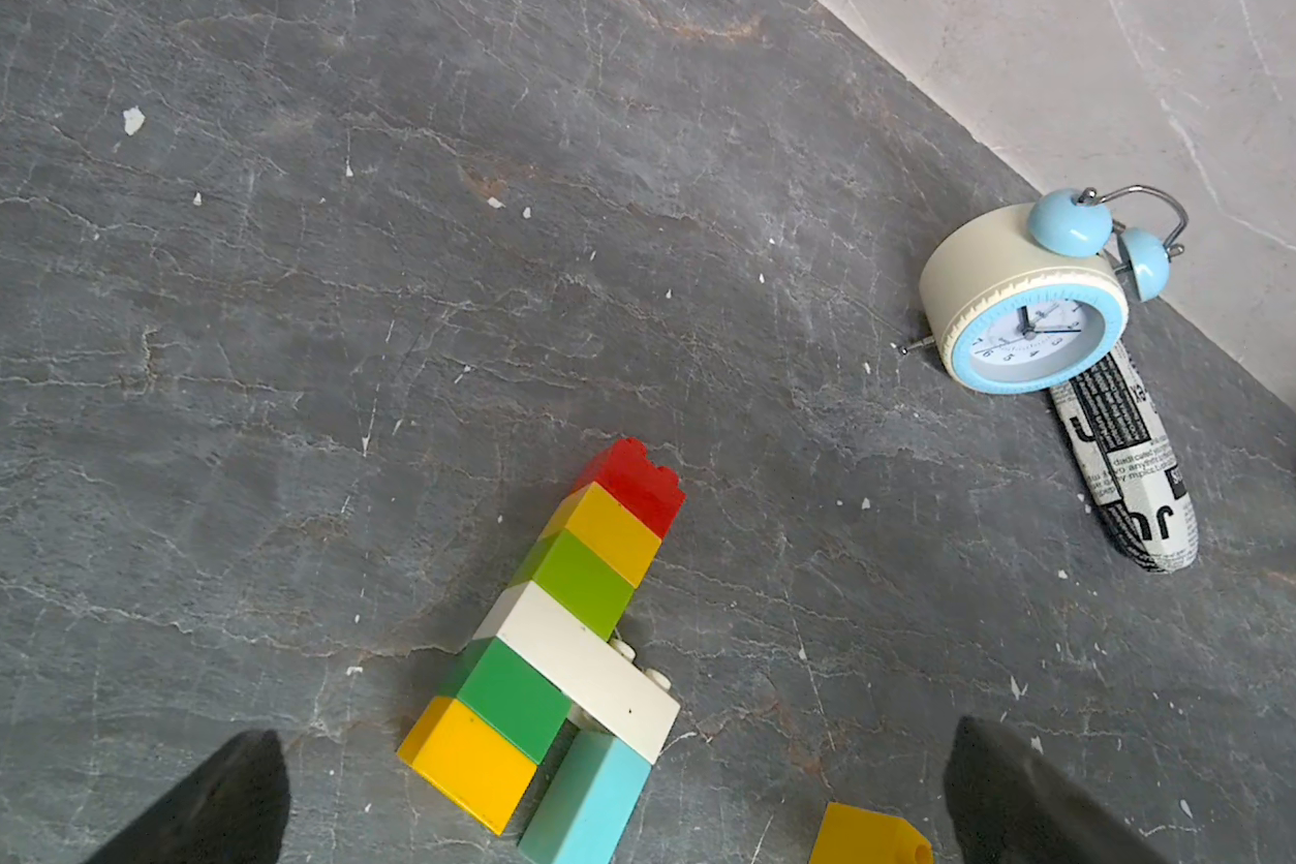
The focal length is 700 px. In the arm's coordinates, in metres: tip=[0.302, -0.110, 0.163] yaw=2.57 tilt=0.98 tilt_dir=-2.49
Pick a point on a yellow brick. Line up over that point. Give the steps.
Yellow brick: pixel (459, 752)
Going straight down, the gripper lands at: (424, 747)
Offset right in the image ≈ 0.010 m
Offset up in the image ≈ -0.001 m
Image right, in the arm's axes = (cos(yaw), sin(yaw)) = (cos(2.57), sin(2.57)) = (-0.841, 0.541)
Image up, in the arm's axes = (-sin(yaw), cos(yaw)) = (-0.541, -0.841)
Move = offset right × image right + offset up × image up = 0.010 × (-0.841, 0.541) + (-0.001) × (-0.541, -0.841) = (-0.008, 0.006) m
Goal = tip + move = (0.302, -0.110) + (-0.008, 0.006) = (0.294, -0.104) m
Length of the move = √((-0.008)² + 0.006²) = 0.010 m
Lined up before moving (within 0.02 m)? 0.010 < 0.02, so yes
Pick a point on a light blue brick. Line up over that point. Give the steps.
Light blue brick: pixel (583, 812)
Going straight down, the gripper lands at: (424, 747)
Offset right in the image ≈ 0.048 m
Offset up in the image ≈ -0.017 m
Image right, in the arm's axes = (cos(yaw), sin(yaw)) = (cos(2.57), sin(2.57)) = (-0.841, 0.541)
Image up, in the arm's axes = (-sin(yaw), cos(yaw)) = (-0.541, -0.841)
Move = offset right × image right + offset up × image up = 0.048 × (-0.841, 0.541) + (-0.017) × (-0.541, -0.841) = (-0.031, 0.040) m
Goal = tip + move = (0.302, -0.110) + (-0.031, 0.040) = (0.271, -0.070) m
Length of the move = √((-0.031)² + 0.040²) = 0.051 m
Lined up before moving (within 0.02 m)? 0.051 ≥ 0.02, so no
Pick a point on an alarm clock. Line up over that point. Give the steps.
Alarm clock: pixel (1024, 283)
Going straight down, the gripper lands at: (424, 747)
Offset right in the image ≈ 0.240 m
Offset up in the image ≈ 0.177 m
Image right, in the arm's axes = (cos(yaw), sin(yaw)) = (cos(2.57), sin(2.57)) = (-0.841, 0.541)
Image up, in the arm's axes = (-sin(yaw), cos(yaw)) = (-0.541, -0.841)
Move = offset right × image right + offset up × image up = 0.240 × (-0.841, 0.541) + 0.177 × (-0.541, -0.841) = (-0.298, -0.019) m
Goal = tip + move = (0.302, -0.110) + (-0.298, -0.019) = (0.004, -0.129) m
Length of the move = √((-0.298)² + (-0.019)²) = 0.299 m
Lined up before moving (within 0.02 m)? 0.299 ≥ 0.02, so no
